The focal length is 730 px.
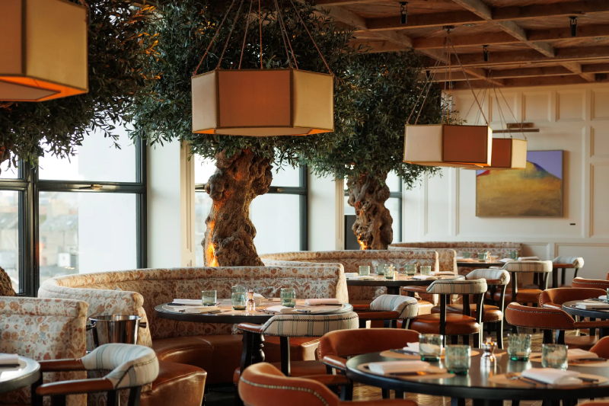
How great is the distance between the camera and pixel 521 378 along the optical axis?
278 centimetres

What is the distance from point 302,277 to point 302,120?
226 cm

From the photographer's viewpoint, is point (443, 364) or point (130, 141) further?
point (130, 141)

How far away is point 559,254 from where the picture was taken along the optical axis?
11.4m

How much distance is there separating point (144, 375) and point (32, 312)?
51.6 inches

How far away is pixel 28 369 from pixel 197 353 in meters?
2.52

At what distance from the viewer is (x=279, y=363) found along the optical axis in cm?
450

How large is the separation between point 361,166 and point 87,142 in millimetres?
3384

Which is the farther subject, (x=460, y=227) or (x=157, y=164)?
(x=460, y=227)

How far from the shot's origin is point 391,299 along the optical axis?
5.20m

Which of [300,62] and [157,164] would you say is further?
[157,164]

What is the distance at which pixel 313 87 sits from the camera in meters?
4.47

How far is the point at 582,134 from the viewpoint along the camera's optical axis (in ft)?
37.1

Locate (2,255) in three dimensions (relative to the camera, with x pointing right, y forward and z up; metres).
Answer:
(-2.56, 6.19, -0.45)

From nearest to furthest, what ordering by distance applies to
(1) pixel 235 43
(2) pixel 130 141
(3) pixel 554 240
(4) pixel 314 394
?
(4) pixel 314 394, (1) pixel 235 43, (2) pixel 130 141, (3) pixel 554 240

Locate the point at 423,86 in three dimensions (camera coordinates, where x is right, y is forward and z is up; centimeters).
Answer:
(151, 923, 147)

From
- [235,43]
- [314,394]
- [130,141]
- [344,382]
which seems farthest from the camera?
[130,141]

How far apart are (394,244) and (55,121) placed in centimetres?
684

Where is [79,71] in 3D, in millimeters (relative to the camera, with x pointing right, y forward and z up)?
(-919, 2982, 538)

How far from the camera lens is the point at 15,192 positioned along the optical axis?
6270 mm

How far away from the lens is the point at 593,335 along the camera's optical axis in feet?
20.3

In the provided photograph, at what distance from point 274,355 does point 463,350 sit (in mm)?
3022

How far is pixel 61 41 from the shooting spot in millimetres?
2883
